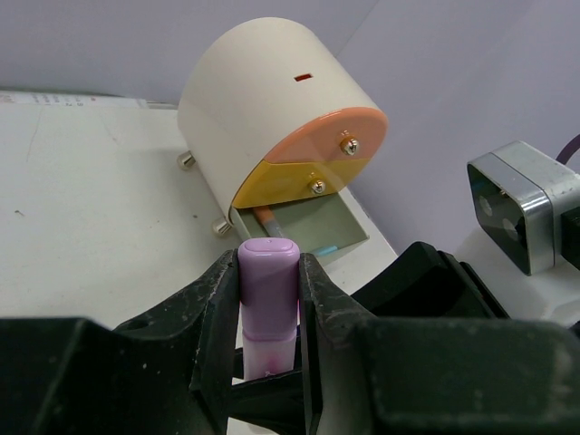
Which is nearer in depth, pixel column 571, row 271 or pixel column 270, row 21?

pixel column 571, row 271

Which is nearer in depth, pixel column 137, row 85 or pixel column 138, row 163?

pixel column 138, row 163

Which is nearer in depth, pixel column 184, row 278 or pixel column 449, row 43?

pixel column 184, row 278

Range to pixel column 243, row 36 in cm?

41.2

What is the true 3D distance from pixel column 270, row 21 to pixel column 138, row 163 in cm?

26.3

